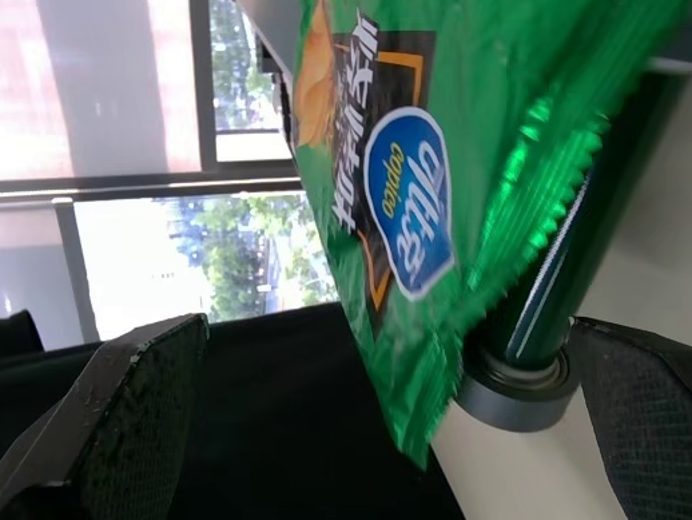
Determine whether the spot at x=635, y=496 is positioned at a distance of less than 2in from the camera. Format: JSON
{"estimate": false}
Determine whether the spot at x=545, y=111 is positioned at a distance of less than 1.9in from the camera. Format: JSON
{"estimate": false}
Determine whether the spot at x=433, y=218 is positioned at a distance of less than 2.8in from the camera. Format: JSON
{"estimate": false}
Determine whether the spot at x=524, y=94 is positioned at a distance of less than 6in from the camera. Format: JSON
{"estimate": true}
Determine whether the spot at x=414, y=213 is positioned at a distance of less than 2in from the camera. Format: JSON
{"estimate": false}
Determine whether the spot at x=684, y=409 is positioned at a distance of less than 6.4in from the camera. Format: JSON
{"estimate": true}
